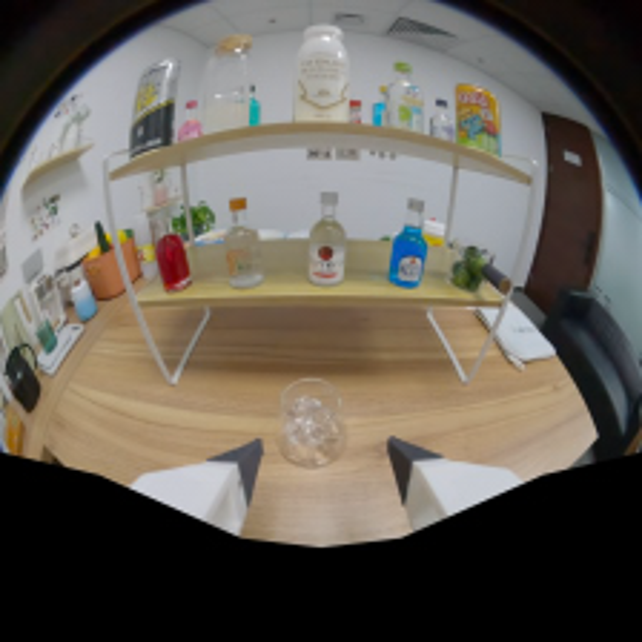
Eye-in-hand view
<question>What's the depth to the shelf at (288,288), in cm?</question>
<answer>26.5</answer>
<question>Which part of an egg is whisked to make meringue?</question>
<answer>The egg white</answer>
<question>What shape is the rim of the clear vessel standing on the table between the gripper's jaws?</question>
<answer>Its rim is round.</answer>
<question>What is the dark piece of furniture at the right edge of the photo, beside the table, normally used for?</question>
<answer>It is normally used for sitting on.</answer>
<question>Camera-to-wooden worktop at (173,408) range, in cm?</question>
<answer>30.9</answer>
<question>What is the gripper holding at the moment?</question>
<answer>Nothing</answer>
